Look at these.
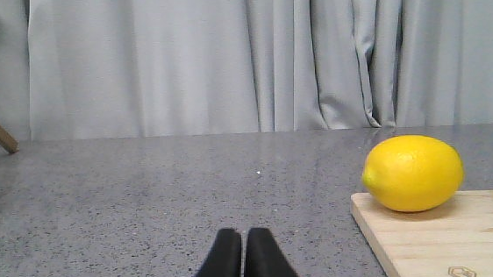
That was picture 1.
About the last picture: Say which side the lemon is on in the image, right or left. right
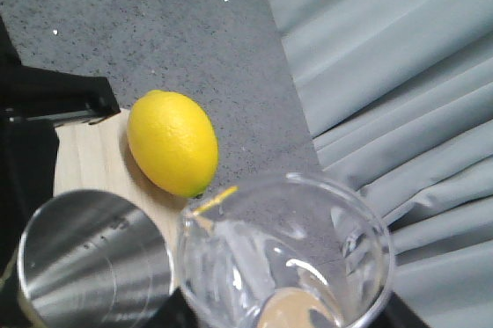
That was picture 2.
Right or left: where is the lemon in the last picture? left
